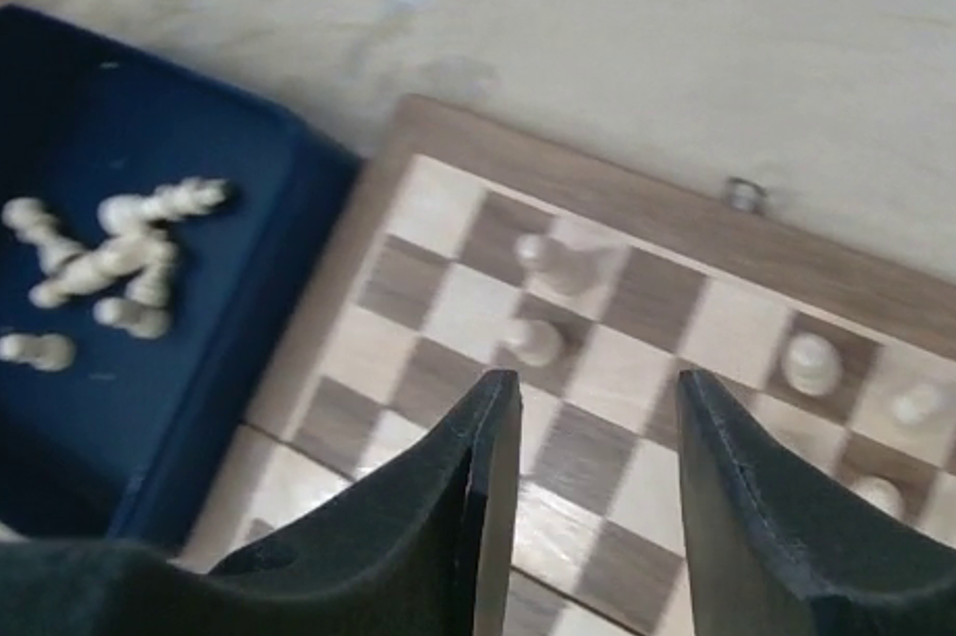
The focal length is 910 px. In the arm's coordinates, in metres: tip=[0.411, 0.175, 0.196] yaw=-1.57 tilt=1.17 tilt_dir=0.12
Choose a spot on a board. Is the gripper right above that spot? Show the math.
Board: pixel (722, 281)
Where the gripper would land: (748, 461)
Gap right in the picture ≈ -0.003 m
Gap up in the picture ≈ 0.059 m
Picture right, in the arm's axes = (cos(yaw), sin(yaw)) = (cos(-1.57), sin(-1.57)) = (0.001, -1.000)
Picture up, in the arm's axes = (-sin(yaw), cos(yaw)) = (1.000, 0.001)
Move = gap right × picture right + gap up × picture up = -0.003 × (0.001, -1.000) + 0.059 × (1.000, 0.001) = (0.059, 0.003) m
New position = tip + move = (0.411, 0.175) + (0.059, 0.003) = (0.470, 0.178) m
Distance to move = √(0.059² + 0.003²) = 0.059 m
Lined up (within 0.02 m)? 0.059 ≥ 0.02, so no
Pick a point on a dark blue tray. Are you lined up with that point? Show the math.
Dark blue tray: pixel (73, 119)
Where the gripper would land: (748, 461)
Gap right in the picture ≈ -0.314 m
Gap up in the picture ≈ 0.167 m
Picture right, in the arm's axes = (cos(yaw), sin(yaw)) = (cos(-1.57), sin(-1.57)) = (0.001, -1.000)
Picture up, in the arm's axes = (-sin(yaw), cos(yaw)) = (1.000, 0.001)
Move = gap right × picture right + gap up × picture up = -0.314 × (0.001, -1.000) + 0.167 × (1.000, 0.001) = (0.167, 0.314) m
New position = tip + move = (0.411, 0.175) + (0.167, 0.314) = (0.578, 0.489) m
Distance to move = √(0.167² + 0.314²) = 0.356 m
Lined up (within 0.02 m)? 0.356 ≥ 0.02, so no
